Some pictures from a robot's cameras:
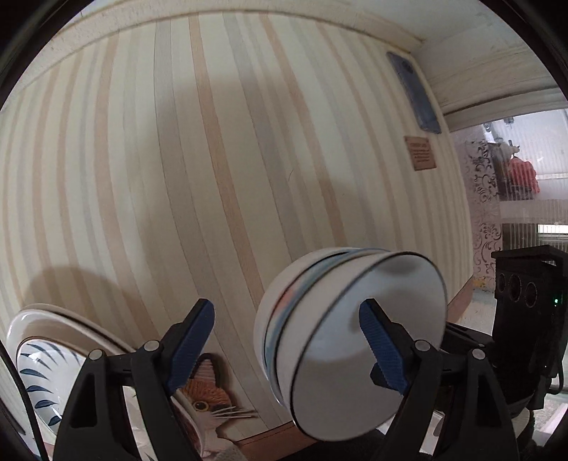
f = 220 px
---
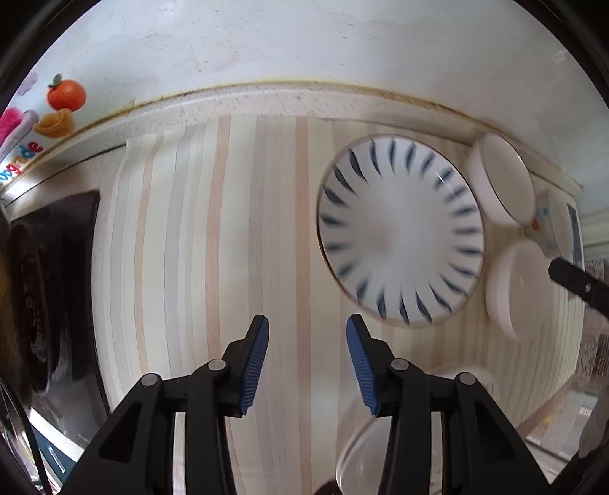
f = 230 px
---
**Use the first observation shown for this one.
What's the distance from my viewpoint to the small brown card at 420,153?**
~27 centimeters

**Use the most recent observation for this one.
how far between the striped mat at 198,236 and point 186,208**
~4 centimeters

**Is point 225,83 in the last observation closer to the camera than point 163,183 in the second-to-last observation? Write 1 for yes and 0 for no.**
0

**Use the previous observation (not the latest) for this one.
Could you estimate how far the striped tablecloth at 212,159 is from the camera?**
~17 centimeters

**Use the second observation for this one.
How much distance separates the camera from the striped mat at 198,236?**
~22 centimeters

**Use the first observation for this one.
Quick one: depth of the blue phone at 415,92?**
~27 centimeters

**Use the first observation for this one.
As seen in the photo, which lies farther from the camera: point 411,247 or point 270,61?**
Point 411,247

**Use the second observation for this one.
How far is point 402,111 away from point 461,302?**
~25 centimeters

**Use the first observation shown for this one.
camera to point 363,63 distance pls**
~23 centimeters

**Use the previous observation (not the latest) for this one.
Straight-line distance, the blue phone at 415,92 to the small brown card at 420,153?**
~12 centimeters

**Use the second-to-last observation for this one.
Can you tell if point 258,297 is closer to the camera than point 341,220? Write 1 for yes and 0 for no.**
1

